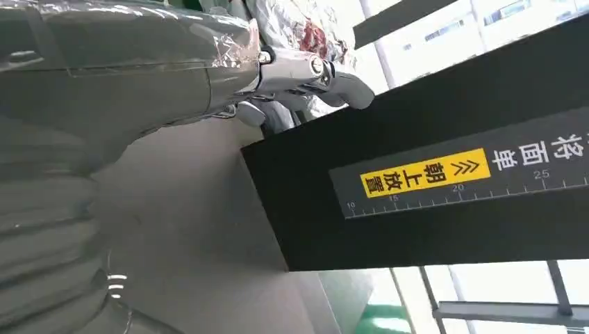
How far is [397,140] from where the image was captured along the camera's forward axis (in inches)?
8.58

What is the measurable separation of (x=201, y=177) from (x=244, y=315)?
0.418ft

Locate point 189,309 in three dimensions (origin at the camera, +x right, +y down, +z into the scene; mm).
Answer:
(-81, 105, 218)

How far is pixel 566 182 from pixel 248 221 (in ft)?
0.794

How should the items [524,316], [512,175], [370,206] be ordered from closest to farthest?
1. [512,175]
2. [370,206]
3. [524,316]

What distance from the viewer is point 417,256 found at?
0.235 m

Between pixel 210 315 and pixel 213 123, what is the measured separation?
16.8 cm

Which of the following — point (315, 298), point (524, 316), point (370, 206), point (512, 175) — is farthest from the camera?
point (524, 316)

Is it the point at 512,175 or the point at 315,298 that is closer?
the point at 512,175

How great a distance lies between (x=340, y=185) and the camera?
25.4cm

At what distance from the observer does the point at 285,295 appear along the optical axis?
31.0cm

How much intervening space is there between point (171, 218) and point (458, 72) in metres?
0.224

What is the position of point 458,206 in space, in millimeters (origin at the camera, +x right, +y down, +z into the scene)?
(112, 27, 207)

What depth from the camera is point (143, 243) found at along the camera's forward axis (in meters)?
0.201

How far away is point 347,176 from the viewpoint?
247mm

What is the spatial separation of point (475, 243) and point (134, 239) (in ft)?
0.770

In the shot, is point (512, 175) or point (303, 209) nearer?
point (512, 175)

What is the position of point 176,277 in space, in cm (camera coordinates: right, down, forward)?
(-9.0, 7.9, 21.5)

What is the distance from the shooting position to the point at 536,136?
0.173 m

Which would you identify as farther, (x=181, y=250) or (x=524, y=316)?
(x=524, y=316)

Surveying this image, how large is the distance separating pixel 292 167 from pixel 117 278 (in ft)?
0.517

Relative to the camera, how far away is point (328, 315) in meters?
0.357

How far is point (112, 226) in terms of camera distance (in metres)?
0.187
